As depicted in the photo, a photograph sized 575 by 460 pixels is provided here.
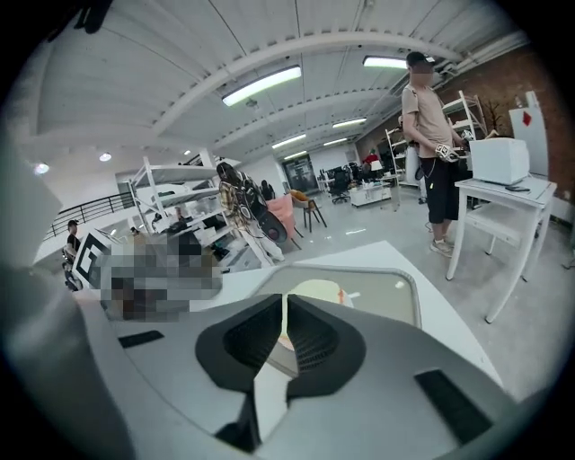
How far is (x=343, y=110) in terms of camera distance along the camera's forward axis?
339.4cm

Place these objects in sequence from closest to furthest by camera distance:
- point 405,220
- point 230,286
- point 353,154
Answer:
point 230,286 < point 405,220 < point 353,154

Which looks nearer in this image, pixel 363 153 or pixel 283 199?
pixel 283 199

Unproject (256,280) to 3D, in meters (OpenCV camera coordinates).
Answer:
(-0.093, 0.169, 0.407)

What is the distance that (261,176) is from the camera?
5233 mm

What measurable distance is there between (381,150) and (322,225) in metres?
4.349

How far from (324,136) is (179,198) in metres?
5.491

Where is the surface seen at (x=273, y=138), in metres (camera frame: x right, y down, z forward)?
(-0.456, -3.312, 4.536)

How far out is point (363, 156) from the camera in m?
5.204

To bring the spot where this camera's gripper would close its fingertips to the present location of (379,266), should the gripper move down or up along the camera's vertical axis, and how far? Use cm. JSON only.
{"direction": "down", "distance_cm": 4.2}

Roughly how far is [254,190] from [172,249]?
1.307m

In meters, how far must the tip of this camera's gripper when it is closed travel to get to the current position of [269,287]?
0.275

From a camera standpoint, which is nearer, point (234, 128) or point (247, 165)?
point (234, 128)

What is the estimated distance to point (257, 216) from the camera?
1.584 meters

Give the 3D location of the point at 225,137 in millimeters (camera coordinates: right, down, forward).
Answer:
(-1677, -2512, 3223)

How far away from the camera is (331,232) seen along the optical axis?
2.449 m

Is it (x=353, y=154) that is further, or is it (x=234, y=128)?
(x=353, y=154)

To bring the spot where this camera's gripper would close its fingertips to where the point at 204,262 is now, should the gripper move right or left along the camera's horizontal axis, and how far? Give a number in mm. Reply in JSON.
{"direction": "left", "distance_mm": 250}

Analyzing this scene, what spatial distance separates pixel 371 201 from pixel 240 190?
125.79 inches

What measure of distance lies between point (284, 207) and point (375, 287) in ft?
7.046

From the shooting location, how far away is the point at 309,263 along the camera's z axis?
402 mm

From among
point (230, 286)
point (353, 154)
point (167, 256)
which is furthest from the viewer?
point (353, 154)

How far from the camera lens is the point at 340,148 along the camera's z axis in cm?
495.9

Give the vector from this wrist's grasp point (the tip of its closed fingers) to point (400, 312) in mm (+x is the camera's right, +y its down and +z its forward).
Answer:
(199, 90, 58)

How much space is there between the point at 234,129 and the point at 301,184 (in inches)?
125.95

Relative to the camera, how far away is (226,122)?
8.528 ft

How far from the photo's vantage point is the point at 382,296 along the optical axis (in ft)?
0.688
